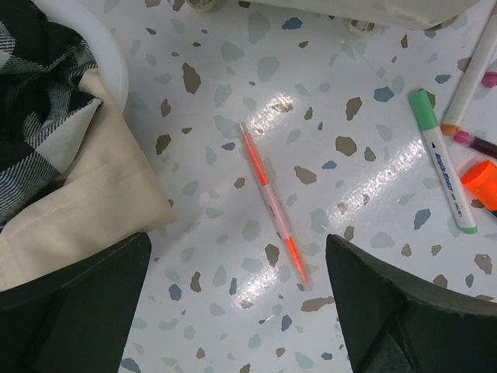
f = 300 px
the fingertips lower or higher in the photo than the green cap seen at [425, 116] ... lower
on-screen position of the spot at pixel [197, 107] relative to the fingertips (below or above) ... above
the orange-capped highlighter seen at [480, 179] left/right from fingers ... right: 18 cm
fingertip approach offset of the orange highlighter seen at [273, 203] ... 8 cm
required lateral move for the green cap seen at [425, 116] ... right
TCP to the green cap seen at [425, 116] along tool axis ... 12 cm
